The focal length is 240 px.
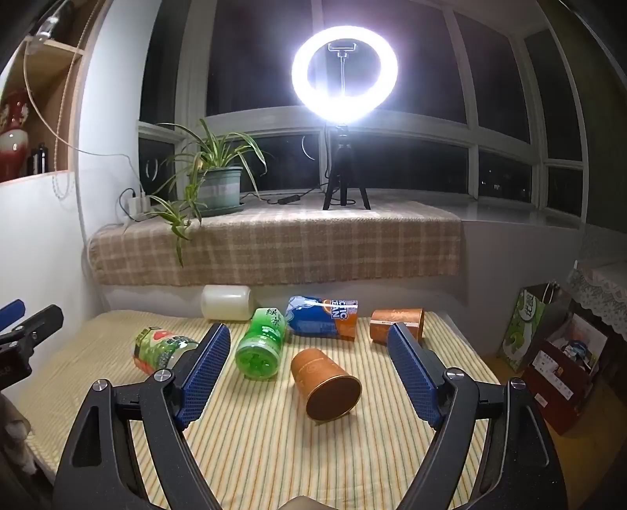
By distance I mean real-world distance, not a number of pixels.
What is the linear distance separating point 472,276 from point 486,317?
0.559ft

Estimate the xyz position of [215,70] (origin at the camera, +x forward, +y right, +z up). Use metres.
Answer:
(0.935, -0.505, 1.034)

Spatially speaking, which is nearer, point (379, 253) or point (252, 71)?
point (379, 253)

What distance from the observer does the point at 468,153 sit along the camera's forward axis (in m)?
1.10

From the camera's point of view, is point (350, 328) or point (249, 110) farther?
point (249, 110)

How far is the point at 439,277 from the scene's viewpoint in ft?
1.60

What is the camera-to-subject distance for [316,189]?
3.846 feet

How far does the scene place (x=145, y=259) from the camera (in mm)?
465

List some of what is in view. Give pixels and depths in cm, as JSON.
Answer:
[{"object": "striped bench", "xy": [255, 443], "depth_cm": 21.4}]

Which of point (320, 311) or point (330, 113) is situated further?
point (330, 113)

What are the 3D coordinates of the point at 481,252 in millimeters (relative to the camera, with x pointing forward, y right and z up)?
(468, 411, 20)

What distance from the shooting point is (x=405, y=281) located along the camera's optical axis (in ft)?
1.60

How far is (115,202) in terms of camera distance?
0.57 metres

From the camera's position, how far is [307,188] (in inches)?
46.42

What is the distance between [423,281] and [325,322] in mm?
251

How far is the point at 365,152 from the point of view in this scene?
3.667 ft

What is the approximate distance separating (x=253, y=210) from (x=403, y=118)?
1.00m

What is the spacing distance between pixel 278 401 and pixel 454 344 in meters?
0.31
